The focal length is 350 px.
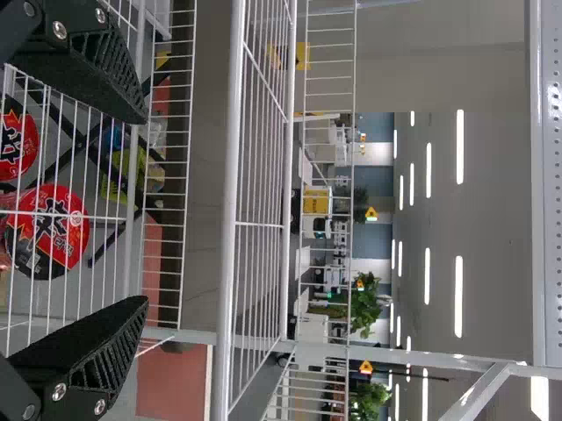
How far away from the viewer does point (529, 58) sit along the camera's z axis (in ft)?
1.593

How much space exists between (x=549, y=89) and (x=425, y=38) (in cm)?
119.0

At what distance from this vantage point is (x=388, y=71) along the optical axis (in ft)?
5.594

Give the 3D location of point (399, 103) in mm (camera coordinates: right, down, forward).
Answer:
(697, -641, 2090)

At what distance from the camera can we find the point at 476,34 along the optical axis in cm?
144.6

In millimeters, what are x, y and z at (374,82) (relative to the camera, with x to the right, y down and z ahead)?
(475, -669, 1831)

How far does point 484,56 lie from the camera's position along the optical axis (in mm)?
1516

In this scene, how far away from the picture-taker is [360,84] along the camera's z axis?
1862 mm

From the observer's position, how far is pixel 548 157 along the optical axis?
1.554 feet

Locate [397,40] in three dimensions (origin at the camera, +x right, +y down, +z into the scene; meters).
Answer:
(0.497, -0.744, 1.519)

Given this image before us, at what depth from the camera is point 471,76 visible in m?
1.702

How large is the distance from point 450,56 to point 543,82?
4.030 feet

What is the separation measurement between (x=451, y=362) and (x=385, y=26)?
58.76 inches

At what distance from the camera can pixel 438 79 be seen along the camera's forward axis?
1.757m

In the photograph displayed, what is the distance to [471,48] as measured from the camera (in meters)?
1.472
